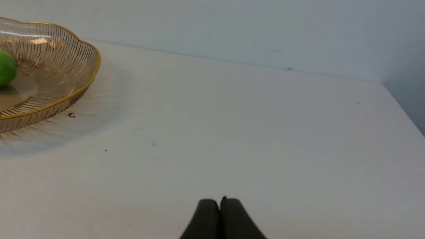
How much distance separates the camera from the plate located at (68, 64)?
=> Close to 47.2cm.
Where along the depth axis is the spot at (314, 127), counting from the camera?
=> Approximately 45.5cm.
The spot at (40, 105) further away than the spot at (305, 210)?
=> Yep
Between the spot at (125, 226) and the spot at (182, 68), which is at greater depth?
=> The spot at (182, 68).
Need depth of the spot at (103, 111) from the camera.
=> It's 41.2cm away.
